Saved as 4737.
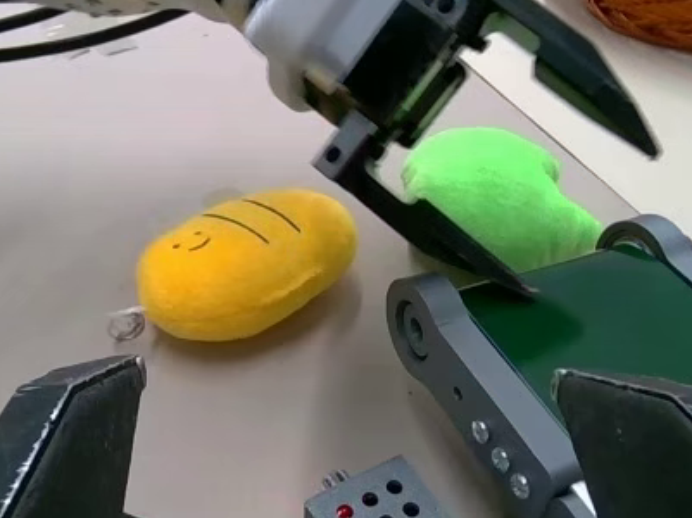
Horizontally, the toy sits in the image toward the left.
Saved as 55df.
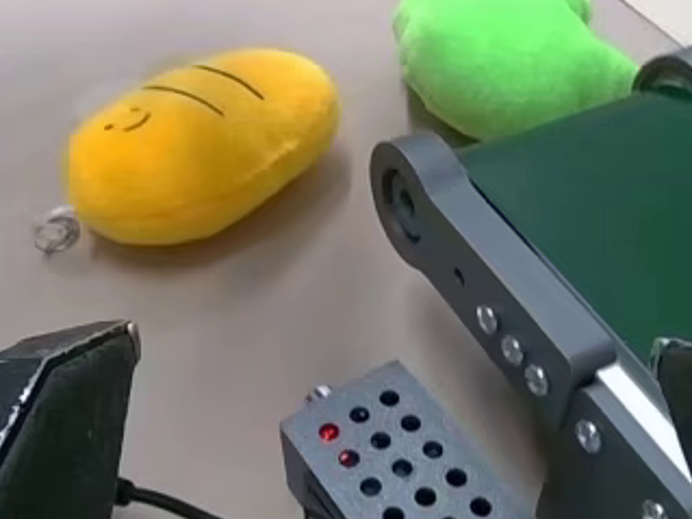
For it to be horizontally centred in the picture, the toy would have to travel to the right.
